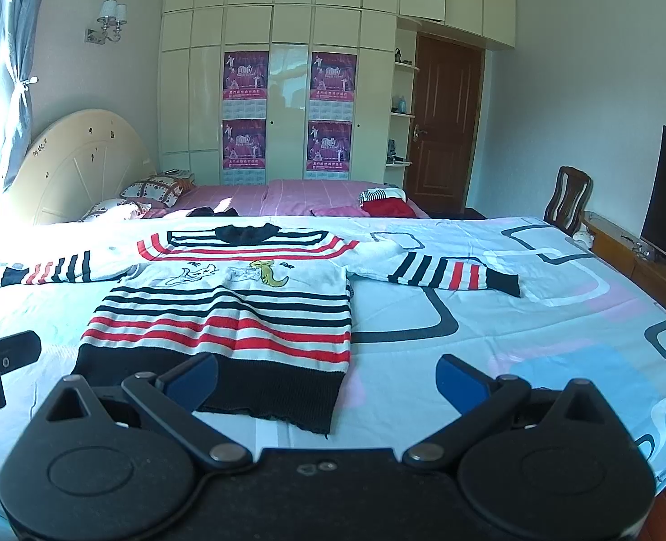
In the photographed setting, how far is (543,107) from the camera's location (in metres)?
2.347

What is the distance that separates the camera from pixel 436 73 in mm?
3009

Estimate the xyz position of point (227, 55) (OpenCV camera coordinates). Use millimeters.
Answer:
(-887, -1825, 2327)

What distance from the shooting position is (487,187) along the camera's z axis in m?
3.455

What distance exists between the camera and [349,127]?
280.7cm

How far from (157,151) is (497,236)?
2.819 m

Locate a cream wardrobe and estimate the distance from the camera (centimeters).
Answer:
(288, 84), 254.4 centimeters

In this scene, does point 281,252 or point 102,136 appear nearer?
point 281,252

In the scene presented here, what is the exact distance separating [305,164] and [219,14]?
162.2 centimetres

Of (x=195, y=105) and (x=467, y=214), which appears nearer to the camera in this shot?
(x=195, y=105)

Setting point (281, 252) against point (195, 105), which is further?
point (195, 105)

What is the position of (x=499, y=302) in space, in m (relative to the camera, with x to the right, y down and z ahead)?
(0.310, 0.057, 0.571)

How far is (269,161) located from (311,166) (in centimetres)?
37.4

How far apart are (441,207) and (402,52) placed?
70.37 inches

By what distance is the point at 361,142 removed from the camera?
2.890 m

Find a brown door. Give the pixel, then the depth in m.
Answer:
(446, 124), 3.314 m

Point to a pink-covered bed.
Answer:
[292, 196]

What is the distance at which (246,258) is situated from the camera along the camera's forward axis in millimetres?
671

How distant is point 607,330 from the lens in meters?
0.468

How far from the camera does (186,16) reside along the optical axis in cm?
206.4
